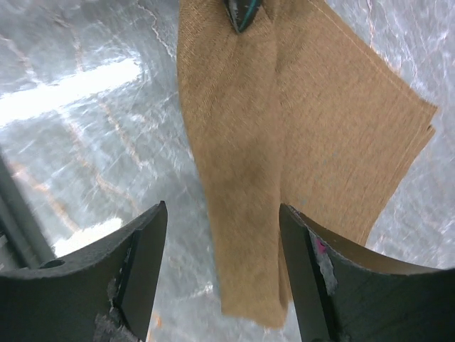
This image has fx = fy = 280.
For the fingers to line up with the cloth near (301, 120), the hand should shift 64 millimetres right.
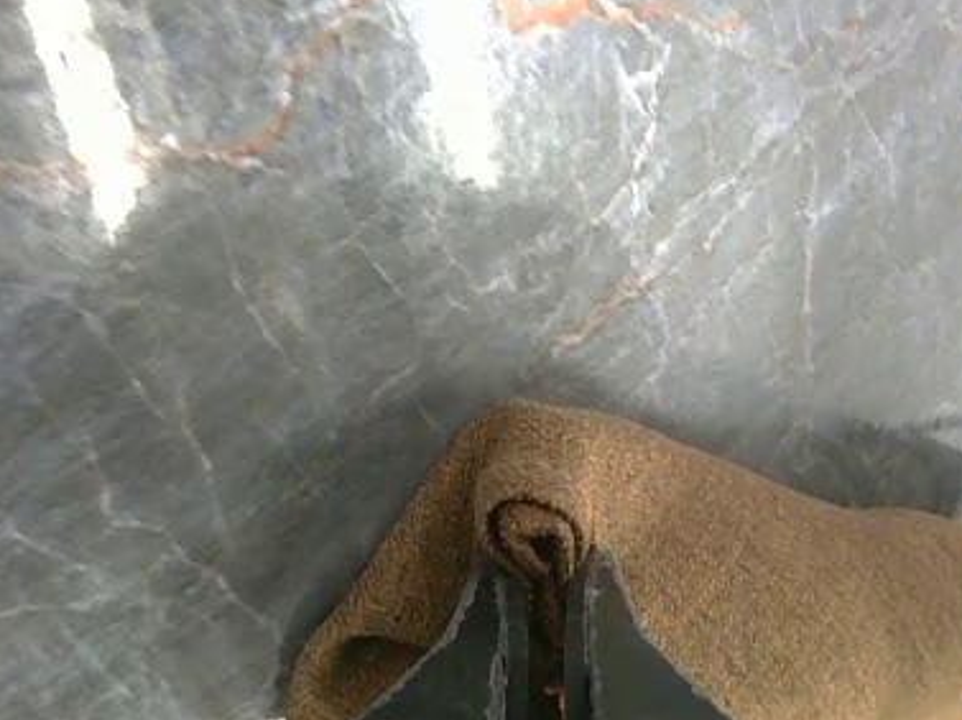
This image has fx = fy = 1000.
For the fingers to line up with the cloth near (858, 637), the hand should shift 59 millimetres right.
